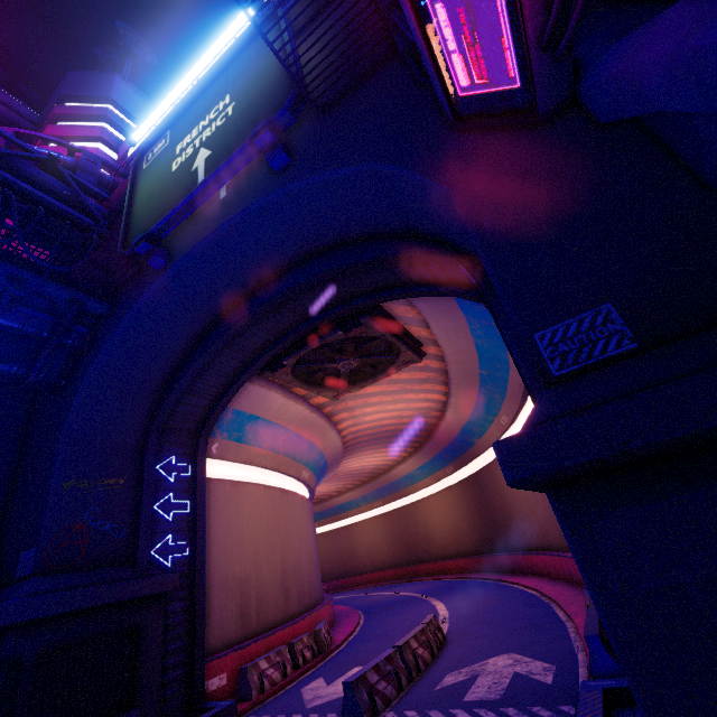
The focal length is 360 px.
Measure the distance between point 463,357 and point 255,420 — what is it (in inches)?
421

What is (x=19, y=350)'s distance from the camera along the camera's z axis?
11.4 m

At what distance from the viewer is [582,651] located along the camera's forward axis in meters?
9.66

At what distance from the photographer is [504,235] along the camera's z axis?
527 cm

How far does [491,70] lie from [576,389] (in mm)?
4703

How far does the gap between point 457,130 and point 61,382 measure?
46.7ft

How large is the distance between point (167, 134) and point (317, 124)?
295 inches

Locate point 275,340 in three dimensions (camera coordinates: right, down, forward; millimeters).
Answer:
(-3348, -742, 14383)

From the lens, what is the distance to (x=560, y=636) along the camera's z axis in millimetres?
11148

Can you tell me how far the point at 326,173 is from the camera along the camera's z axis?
26.8 ft

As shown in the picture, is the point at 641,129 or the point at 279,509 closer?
the point at 641,129

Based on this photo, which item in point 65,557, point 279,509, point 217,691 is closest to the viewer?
point 65,557

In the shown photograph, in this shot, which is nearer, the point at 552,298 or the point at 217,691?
the point at 552,298

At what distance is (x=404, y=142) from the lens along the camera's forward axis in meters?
7.06

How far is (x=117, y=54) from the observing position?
30516 millimetres

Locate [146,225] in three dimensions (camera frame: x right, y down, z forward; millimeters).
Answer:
(-6676, -4175, 11273)

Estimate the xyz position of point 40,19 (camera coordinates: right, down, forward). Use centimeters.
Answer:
(-3912, -4174, 4416)

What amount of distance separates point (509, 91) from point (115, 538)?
15.2 m

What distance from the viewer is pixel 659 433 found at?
3.09 metres

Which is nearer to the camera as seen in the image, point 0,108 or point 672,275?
point 672,275

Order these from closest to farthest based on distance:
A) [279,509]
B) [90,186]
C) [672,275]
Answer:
[672,275]
[90,186]
[279,509]

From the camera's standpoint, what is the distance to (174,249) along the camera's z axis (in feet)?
36.7

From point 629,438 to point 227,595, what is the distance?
16.2 metres
